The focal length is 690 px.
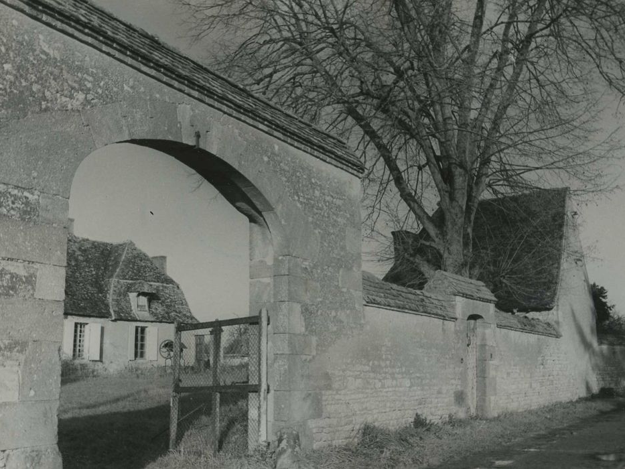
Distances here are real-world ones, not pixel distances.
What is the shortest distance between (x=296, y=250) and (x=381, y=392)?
2819 mm

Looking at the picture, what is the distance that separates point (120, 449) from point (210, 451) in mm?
2050

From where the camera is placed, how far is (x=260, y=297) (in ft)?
28.6

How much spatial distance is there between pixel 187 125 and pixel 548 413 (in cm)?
1213

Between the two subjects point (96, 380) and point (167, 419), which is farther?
point (96, 380)

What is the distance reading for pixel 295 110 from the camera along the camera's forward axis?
15263mm

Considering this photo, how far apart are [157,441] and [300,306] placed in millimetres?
3590

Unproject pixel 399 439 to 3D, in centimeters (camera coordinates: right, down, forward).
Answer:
(123, 290, 973)

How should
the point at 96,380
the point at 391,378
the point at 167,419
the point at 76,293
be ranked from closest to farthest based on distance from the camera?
the point at 391,378
the point at 167,419
the point at 96,380
the point at 76,293

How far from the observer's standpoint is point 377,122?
15.6m

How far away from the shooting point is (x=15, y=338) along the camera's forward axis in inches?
209

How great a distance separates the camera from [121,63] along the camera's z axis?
6602 millimetres

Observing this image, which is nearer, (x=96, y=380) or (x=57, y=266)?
(x=57, y=266)

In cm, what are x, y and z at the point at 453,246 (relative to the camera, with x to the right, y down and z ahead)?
(325, 27, 1579)

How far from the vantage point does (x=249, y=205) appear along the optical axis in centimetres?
867

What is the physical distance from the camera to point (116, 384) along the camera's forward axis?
20.2 meters

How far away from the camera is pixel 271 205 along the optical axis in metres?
8.47

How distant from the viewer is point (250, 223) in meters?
8.95

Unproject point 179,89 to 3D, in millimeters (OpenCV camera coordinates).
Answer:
(-1405, -1529, 7223)

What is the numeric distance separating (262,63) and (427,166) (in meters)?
4.72

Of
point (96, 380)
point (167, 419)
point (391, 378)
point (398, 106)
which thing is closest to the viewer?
point (391, 378)

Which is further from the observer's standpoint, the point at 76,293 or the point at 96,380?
the point at 76,293

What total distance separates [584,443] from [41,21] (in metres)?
9.84
